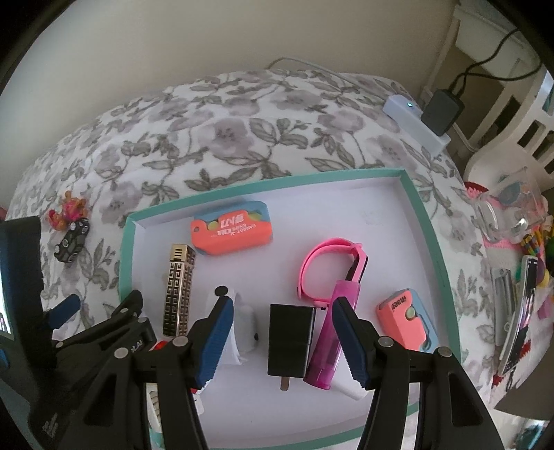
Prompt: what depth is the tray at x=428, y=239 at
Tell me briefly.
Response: In camera coordinates, the tray at x=428, y=239 has a depth of 17.4 centimetres.

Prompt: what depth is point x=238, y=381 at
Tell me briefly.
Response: In camera coordinates, point x=238, y=381 has a depth of 15.0 centimetres.

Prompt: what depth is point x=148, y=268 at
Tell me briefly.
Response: In camera coordinates, point x=148, y=268 has a depth of 18.2 centimetres.

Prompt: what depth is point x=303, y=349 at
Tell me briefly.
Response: In camera coordinates, point x=303, y=349 has a depth of 12.3 centimetres.

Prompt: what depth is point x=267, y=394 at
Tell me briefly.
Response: In camera coordinates, point x=267, y=394 has a depth of 14.6 centimetres.

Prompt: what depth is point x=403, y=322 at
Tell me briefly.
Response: In camera coordinates, point x=403, y=322 has a depth of 14.4 centimetres.

